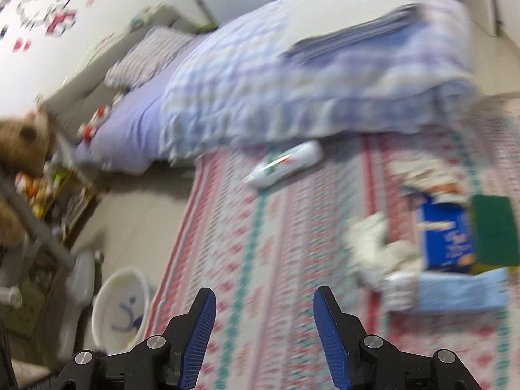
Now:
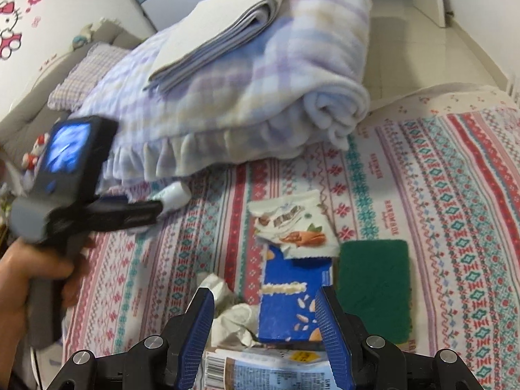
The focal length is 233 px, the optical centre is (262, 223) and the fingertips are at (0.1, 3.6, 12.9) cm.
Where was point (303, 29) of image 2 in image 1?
[441, 33]
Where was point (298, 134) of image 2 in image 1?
[424, 113]
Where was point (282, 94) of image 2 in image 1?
[427, 79]
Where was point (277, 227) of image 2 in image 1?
[418, 182]
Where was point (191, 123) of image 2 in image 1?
[336, 90]
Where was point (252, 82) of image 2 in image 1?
[396, 66]
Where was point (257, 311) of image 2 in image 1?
[417, 244]
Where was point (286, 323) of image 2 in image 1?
[443, 251]
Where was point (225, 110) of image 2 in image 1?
[370, 84]
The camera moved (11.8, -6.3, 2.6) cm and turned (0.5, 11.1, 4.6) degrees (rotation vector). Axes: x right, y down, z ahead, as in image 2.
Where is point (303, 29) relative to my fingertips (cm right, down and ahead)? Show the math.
In image 1: (441, 33)
Lens distortion: too large to triangulate
Estimated depth: about 16.0 cm
Right of the camera: about 3.9 cm
Down from the camera: about -18.3 cm
From the fingertips = (right, down, depth) - fingertips = (3.9, -18.3, 16.0) - (0.1, 3.6, 12.9) = (3.8, -21.9, 3.1) cm
Between the fingers? no
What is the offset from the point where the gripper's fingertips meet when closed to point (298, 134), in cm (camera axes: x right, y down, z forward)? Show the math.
In image 1: (424, 113)
Lens distortion: too large to triangulate
Estimated depth: about 24.1 cm
Right of the camera: about 3.9 cm
Down from the camera: about -9.8 cm
From the fingertips = (right, down, depth) - fingertips = (3.9, -9.8, 24.1) - (0.1, 3.6, 12.9) = (3.8, -13.4, 11.2) cm
Between the fingers? no
